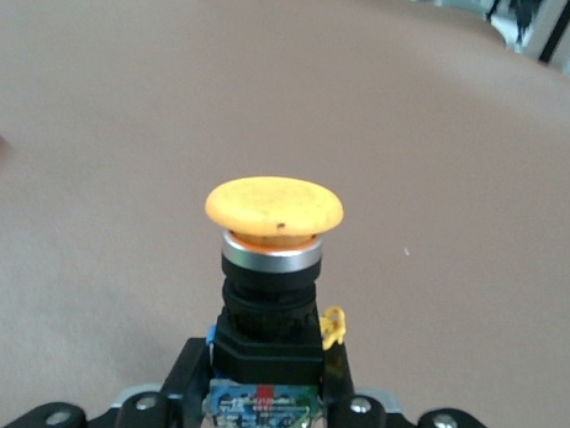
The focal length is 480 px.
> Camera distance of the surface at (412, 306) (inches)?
10.9 inches
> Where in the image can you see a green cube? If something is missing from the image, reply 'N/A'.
N/A
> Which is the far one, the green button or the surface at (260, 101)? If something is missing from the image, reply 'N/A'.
N/A
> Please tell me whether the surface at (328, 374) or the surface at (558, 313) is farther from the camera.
The surface at (558, 313)
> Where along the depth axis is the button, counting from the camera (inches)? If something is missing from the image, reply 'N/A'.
4.9 inches
